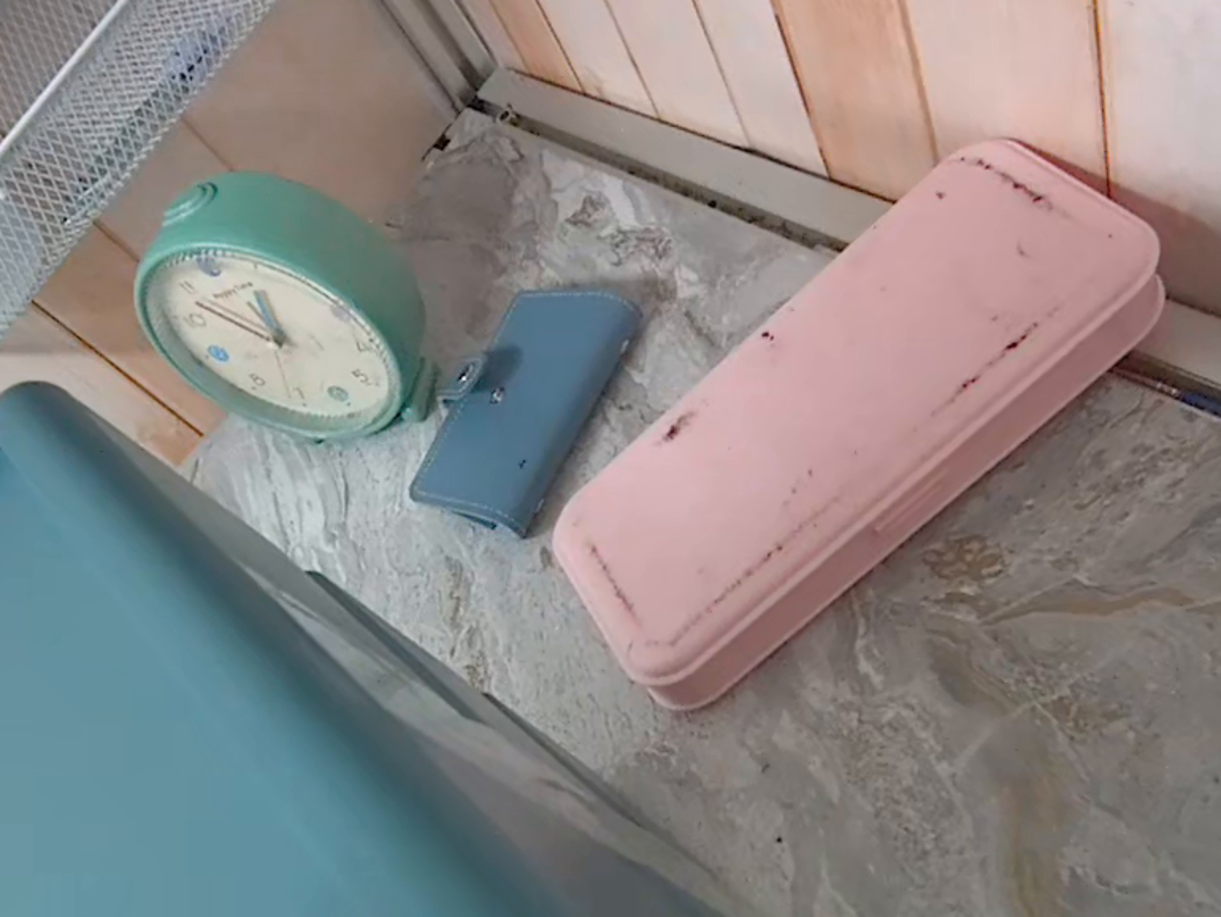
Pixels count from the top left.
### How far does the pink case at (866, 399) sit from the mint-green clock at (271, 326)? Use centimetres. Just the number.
26.8

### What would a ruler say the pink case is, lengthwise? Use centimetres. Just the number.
20.8

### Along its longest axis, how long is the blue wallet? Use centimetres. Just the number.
11.0

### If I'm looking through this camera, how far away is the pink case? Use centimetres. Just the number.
35.0

